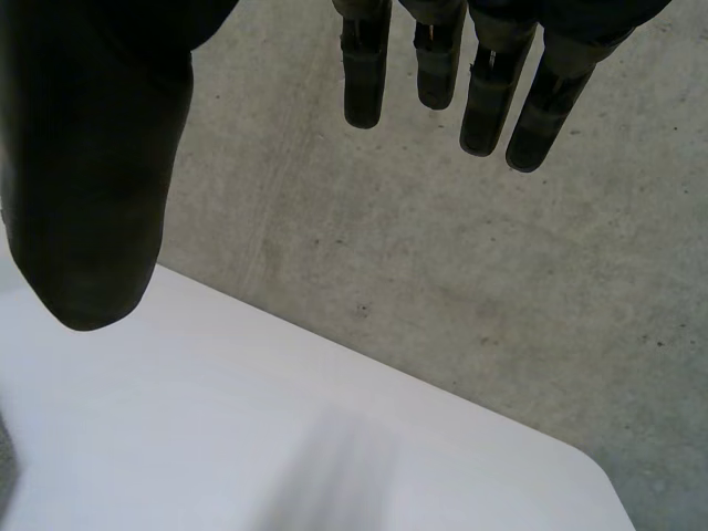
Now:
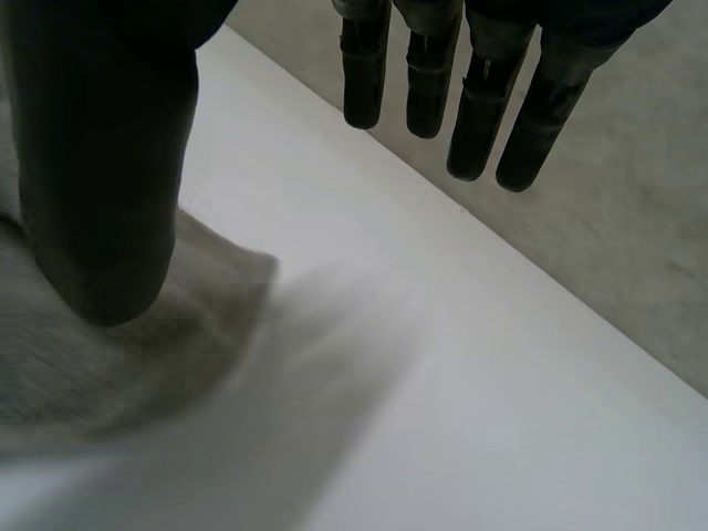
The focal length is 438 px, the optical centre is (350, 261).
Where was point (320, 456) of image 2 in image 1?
out of view
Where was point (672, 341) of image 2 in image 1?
[502, 395]
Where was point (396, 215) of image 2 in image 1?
[250, 381]
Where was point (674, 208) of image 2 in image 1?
[466, 297]
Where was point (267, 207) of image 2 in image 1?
[124, 442]
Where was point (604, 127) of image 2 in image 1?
[399, 250]
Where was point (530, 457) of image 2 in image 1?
out of view
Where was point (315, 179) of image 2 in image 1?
[168, 381]
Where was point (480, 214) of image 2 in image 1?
[331, 334]
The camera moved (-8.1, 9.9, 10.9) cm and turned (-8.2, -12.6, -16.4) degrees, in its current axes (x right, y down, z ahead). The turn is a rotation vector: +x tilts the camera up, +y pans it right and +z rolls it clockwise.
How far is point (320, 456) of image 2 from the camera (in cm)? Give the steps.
Same point in image 1: out of view, so can't triangulate
Depth by eye ≈ 20.2 cm
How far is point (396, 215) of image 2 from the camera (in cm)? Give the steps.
Same point in image 1: (250, 381)
Lens distortion: small
Corrected for the turn = (250, 381) rotated by (8.2, 12.6, 16.4) degrees = (329, 296)
Shift in y = 296 - 215 = 81 px
Pixels from centre = 296 - 261 = 35 px
Depth = (focal length * move down - pixels from centre * move ahead) / shift = (438 * 9.9 - 35 * 10.9) / 81 = (4336.2 - 381.5) / 81 = 3954.7 / 81 = 48.8 cm
